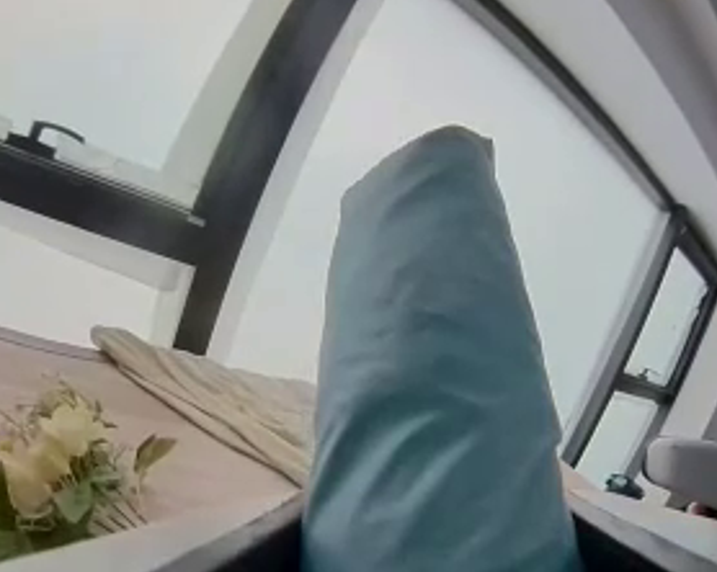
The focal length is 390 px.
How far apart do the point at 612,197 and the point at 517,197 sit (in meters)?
0.540

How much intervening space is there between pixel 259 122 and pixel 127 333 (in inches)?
18.86

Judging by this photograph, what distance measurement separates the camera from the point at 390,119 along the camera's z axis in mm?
967

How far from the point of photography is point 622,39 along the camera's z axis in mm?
771

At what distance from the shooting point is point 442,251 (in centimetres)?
10.2

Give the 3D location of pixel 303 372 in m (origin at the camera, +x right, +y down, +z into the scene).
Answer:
(-0.154, 0.234, 1.057)

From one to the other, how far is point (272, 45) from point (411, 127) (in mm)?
409

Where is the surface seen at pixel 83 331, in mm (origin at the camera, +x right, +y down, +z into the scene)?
(-631, 96, 826)

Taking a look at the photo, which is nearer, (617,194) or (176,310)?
(176,310)

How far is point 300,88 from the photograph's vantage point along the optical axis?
30.80 inches

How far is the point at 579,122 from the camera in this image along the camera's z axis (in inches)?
46.53

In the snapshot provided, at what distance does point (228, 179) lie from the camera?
31.15 inches

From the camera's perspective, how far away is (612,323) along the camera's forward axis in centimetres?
154.6

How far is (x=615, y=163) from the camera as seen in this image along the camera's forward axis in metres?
1.300

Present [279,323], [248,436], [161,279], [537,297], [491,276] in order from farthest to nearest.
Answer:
[537,297]
[279,323]
[161,279]
[248,436]
[491,276]

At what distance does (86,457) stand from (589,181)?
61.48 inches

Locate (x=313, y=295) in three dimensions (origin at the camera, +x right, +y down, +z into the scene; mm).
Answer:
(-117, 23, 1013)

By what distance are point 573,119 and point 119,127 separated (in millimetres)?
1339

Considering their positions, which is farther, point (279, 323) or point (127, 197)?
point (279, 323)

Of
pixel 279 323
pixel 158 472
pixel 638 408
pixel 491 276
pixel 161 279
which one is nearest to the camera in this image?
pixel 491 276

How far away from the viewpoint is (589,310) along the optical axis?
4.771ft

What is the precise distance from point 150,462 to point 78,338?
680mm

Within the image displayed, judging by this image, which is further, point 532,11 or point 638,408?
point 638,408
